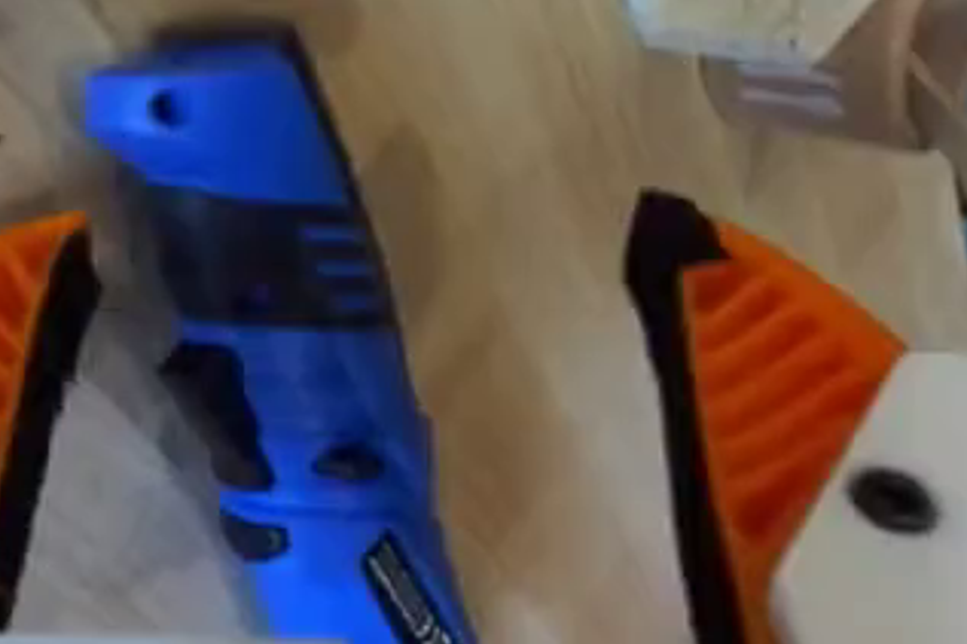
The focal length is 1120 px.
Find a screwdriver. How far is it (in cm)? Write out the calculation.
Pixel: (269, 401)
Edge pixels: (211, 447), (409, 385)
Size in pixels = sqrt((409 - 211)**2 + (447 - 385)**2) = 207 px
Actual size ~ 4.4 cm
Depth = focal length * actual size / size in pixels = 1120 * 4.4 / 207 = 23.8 cm
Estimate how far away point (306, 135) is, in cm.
21.3
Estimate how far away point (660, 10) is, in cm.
33.7
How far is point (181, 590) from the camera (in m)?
0.271
